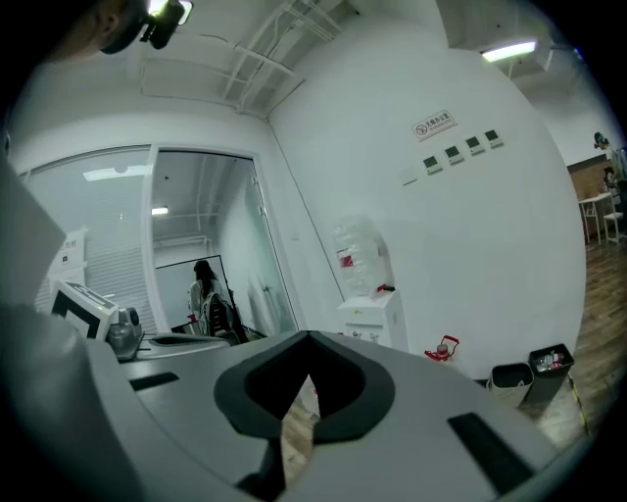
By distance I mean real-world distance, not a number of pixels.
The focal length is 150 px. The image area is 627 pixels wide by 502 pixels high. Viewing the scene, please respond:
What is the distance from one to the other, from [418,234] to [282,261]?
0.999 m

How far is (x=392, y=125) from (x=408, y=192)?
0.441 m

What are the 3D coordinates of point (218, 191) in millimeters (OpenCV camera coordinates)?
(-2101, -1364, 2844)

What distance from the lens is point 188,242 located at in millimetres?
3444

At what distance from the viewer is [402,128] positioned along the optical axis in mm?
648

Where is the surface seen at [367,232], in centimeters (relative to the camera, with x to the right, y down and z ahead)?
(29.7, -10.8, 77.3)

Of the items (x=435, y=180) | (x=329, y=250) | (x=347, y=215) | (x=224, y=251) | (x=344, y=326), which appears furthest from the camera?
(x=224, y=251)

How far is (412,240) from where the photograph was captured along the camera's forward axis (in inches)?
29.82

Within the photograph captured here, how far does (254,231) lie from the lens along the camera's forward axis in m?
2.028

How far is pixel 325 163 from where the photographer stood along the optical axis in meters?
1.060

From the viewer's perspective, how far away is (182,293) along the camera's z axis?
1686mm

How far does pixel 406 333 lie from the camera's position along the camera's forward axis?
81.8 centimetres

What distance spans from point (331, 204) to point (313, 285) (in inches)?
28.96

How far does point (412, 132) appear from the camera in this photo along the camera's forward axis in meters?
0.615

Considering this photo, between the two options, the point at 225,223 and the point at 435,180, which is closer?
the point at 435,180

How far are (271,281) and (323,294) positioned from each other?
0.887m

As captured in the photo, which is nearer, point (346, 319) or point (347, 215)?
point (346, 319)

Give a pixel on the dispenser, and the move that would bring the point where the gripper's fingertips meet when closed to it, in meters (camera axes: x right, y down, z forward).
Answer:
(374,317), offset (0.324, 0.279, 0.589)
